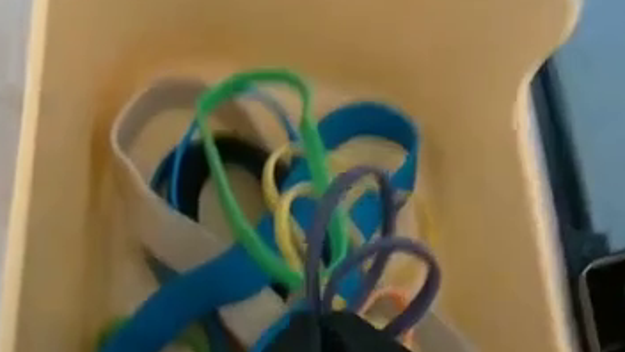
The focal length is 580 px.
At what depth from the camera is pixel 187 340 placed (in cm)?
16.5

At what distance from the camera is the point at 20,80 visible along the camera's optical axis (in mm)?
189

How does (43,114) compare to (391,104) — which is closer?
(43,114)

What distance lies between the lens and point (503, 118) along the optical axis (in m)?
0.188

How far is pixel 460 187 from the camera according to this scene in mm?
198

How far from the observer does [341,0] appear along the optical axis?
187mm

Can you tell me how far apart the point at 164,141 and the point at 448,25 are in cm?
9.9

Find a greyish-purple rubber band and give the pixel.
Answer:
[359, 223]

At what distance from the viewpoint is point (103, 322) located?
0.537ft

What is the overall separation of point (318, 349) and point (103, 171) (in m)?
0.119

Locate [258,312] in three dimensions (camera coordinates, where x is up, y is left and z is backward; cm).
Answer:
(-3.7, 1.5, -15.2)

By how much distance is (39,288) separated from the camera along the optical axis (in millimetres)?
112

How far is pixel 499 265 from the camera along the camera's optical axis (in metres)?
0.177

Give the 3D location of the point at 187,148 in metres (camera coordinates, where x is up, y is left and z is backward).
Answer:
(0.008, 0.039, -0.179)

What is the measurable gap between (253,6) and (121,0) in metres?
0.041

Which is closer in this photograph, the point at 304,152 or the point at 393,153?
the point at 304,152

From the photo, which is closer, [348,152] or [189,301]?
[189,301]

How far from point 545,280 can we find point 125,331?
0.116 m
